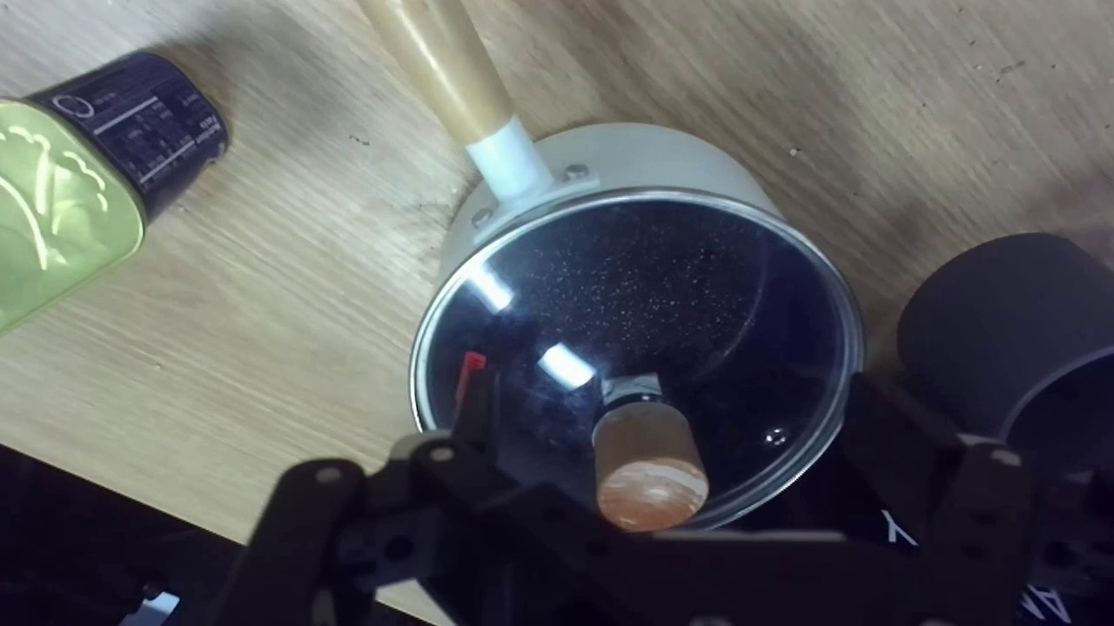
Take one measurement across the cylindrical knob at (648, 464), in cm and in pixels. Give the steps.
True size ≈ 3.6 cm
Endpoints: (596, 483), (696, 448)
Apparent size = √((696 - 596)² + (483 - 448)²) = 106 px
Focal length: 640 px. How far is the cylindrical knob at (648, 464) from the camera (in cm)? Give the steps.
Distance = focal length × true size / apparent size = 640 × 3.6 / 106 = 21.7 cm
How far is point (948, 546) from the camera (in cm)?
8.5
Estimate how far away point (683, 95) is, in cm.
26.1
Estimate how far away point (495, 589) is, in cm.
9.8
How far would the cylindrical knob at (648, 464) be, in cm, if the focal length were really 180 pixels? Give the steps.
Distance = focal length × true size / apparent size = 180 × 3.6 / 106 = 6.1 cm
